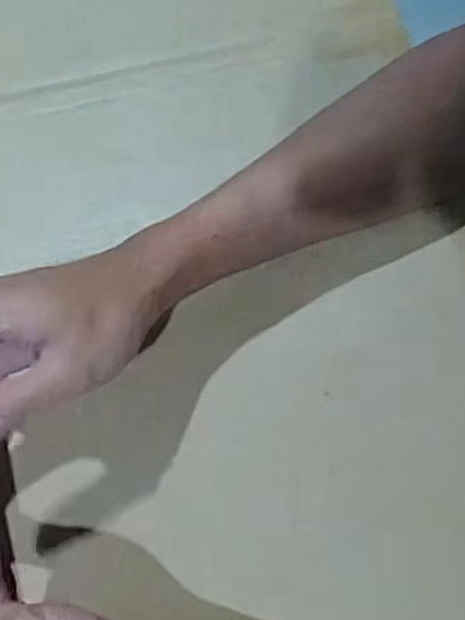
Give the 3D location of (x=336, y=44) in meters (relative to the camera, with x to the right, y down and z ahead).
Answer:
(0.072, -0.186, 0.461)

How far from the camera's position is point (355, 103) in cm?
36.4

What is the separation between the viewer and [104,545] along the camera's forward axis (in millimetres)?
364

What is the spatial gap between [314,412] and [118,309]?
0.442 ft

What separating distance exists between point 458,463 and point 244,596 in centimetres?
13.4

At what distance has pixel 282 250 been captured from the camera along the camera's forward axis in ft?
1.223

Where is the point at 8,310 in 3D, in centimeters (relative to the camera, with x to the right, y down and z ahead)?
(-10.2, 0.0, 30.7)

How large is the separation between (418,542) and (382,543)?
0.73 inches

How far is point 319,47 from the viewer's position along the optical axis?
458mm

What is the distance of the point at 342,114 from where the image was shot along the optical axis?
0.362m

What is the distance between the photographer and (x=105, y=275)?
1.077 ft

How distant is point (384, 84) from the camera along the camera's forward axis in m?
0.364

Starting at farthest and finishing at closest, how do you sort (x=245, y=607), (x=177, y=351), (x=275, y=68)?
1. (x=275, y=68)
2. (x=177, y=351)
3. (x=245, y=607)

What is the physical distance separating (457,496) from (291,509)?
0.291ft

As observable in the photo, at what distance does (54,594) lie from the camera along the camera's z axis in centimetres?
35.6

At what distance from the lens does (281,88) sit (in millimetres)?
453

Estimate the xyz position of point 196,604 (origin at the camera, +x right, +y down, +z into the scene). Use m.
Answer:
(-0.019, 0.146, 0.355)

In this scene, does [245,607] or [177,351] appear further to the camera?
[177,351]

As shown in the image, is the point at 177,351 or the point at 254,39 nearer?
the point at 177,351

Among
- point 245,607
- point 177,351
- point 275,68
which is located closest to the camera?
point 245,607

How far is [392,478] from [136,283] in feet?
0.584
